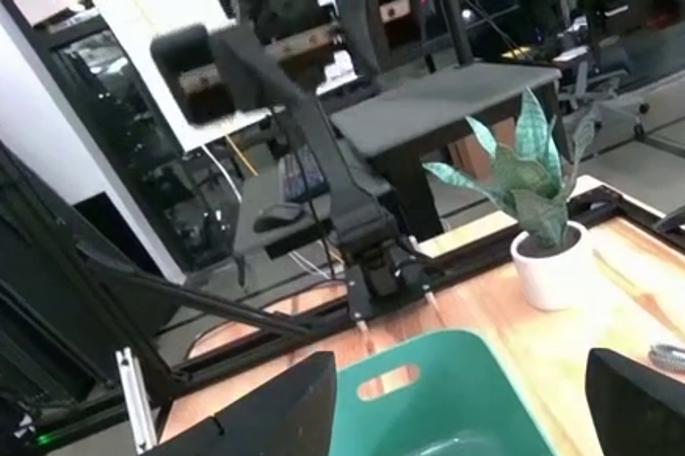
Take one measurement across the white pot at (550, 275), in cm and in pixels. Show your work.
Real span ≈ 8.7 cm
Opposite edges: (520, 276), (591, 259)
Span in the image = √((591 − 520)² + (276 − 259)²) = 73 px
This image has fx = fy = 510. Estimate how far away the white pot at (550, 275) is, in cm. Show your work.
Depth = focal length × real span / span in the image = 510 × 8.7 / 73 = 60.8 cm
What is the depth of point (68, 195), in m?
3.099
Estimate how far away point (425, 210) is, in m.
1.108
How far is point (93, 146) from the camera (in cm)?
312.8
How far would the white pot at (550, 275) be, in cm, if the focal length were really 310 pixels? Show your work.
Depth = focal length × real span / span in the image = 310 × 8.7 / 73 = 36.9 cm
